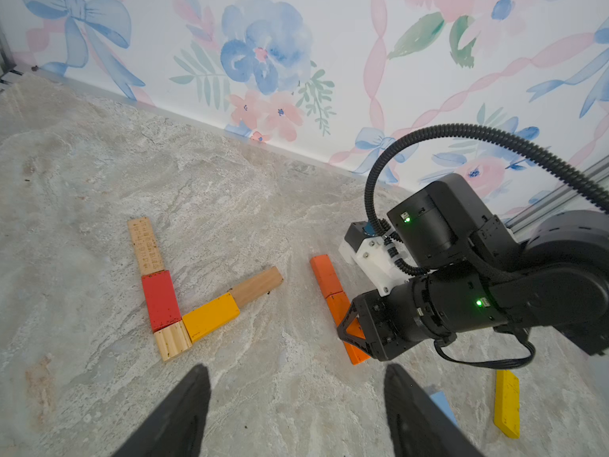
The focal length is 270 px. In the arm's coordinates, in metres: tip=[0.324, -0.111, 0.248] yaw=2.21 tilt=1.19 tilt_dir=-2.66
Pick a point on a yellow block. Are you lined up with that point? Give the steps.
Yellow block: at (221, 310)
Going straight down, the gripper lands at: (209, 427)
Offset right in the picture ≈ -0.010 m (as if seen from straight overhead; perspective puts the point's pixel right of the landing spot)
Offset up in the picture ≈ 0.104 m
Picture right, in the arm's axes = (cos(yaw), sin(yaw)) = (cos(2.21), sin(2.21)) = (-0.597, 0.803)
Picture up, in the arm's axes = (-sin(yaw), cos(yaw)) = (-0.803, -0.597)
Move = offset right × picture right + offset up × picture up = -0.010 × (-0.597, 0.803) + 0.104 × (-0.803, -0.597) = (-0.078, -0.070) m
New position = tip + move = (0.324, -0.111) + (-0.078, -0.070) = (0.246, -0.181) m
Length of the move = √((-0.078)² + (-0.070)²) = 0.105 m
Lined up (within 0.02 m)? 0.105 ≥ 0.02, so no
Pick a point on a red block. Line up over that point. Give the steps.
Red block: at (157, 282)
Going straight down, the gripper lands at: (209, 427)
Offset right in the picture ≈ -0.087 m
Offset up in the picture ≈ 0.123 m
Picture right, in the arm's axes = (cos(yaw), sin(yaw)) = (cos(2.21), sin(2.21)) = (-0.597, 0.803)
Picture up, in the arm's axes = (-sin(yaw), cos(yaw)) = (-0.803, -0.597)
Move = offset right × picture right + offset up × picture up = -0.087 × (-0.597, 0.803) + 0.123 × (-0.803, -0.597) = (-0.047, -0.143) m
New position = tip + move = (0.324, -0.111) + (-0.047, -0.143) = (0.277, -0.254) m
Length of the move = √((-0.047)² + (-0.143)²) = 0.151 m
Lined up before moving (within 0.02 m)? 0.151 ≥ 0.02, so no
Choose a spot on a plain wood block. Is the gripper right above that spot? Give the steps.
Plain wood block: at (142, 233)
Going straight down, the gripper lands at: (209, 427)
Offset right in the picture ≈ -0.121 m
Offset up in the picture ≈ 0.179 m
Picture right, in the arm's axes = (cos(yaw), sin(yaw)) = (cos(2.21), sin(2.21)) = (-0.597, 0.803)
Picture up, in the arm's axes = (-sin(yaw), cos(yaw)) = (-0.803, -0.597)
Move = offset right × picture right + offset up × picture up = -0.121 × (-0.597, 0.803) + 0.179 × (-0.803, -0.597) = (-0.072, -0.204) m
New position = tip + move = (0.324, -0.111) + (-0.072, -0.204) = (0.252, -0.315) m
Length of the move = √((-0.072)² + (-0.204)²) = 0.216 m
Lined up (within 0.02 m)? 0.216 ≥ 0.02, so no
